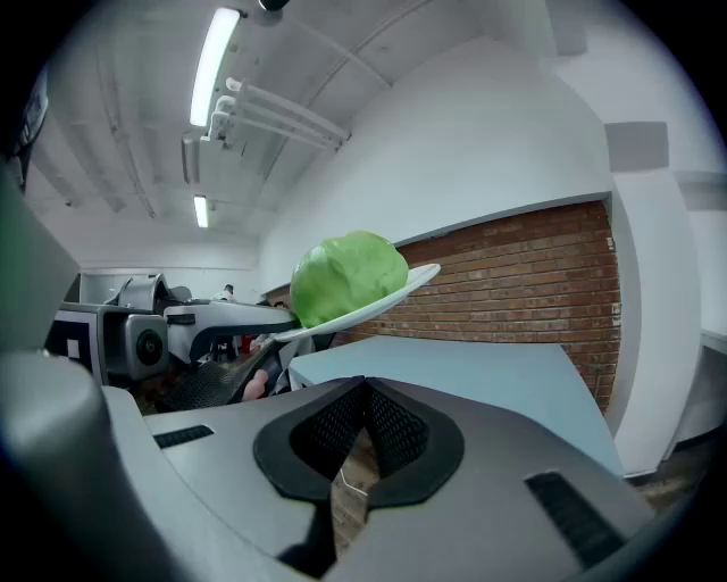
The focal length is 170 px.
Prompt: The spot at pixel <422, 315> is how far from the camera (inches)? Leave out the unit.
Response: 43.2

Prompt: How far are the spot at pixel <374, 438> and the cabbage at pixel <348, 277> from each other (inches)? Leave out the unit.
Response: 3.9

Prompt: Determine whether the cabbage at pixel <348, 277> is positioned farther from the camera than the spot at pixel <409, 211>. Reply YES or NO.
Response: NO

Prompt: Range to the spot at pixel <374, 438> (inches)? Leave out the unit.
Response: 3.4

Prompt: How far into the scene is the spot at pixel <287, 305>, counting from the camera (inches)? Leave out the unit.
Response: 112.6

Prompt: depth of the spot at pixel <280, 273>
Measure in inches. Leave out the unit.
Response: 107.8

Prompt: Does the spot at pixel <280, 207> fall at a range of less than 60 inches from the camera? Reply YES or NO.
Response: NO

